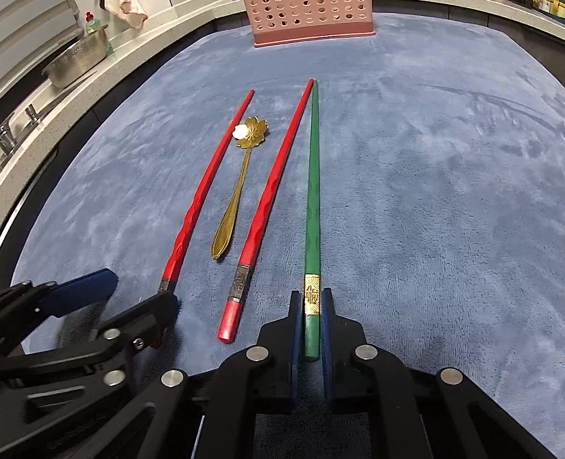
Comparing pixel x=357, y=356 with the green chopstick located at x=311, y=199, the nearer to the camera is pixel x=357, y=356.
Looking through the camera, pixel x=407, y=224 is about 5.3 inches away.
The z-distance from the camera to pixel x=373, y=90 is 8.5 inches.
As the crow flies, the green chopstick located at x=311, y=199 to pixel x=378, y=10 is 28.3 inches.
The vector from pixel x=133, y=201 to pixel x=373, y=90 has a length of 9.1 inches.
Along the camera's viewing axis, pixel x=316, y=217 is 5.9 inches out.
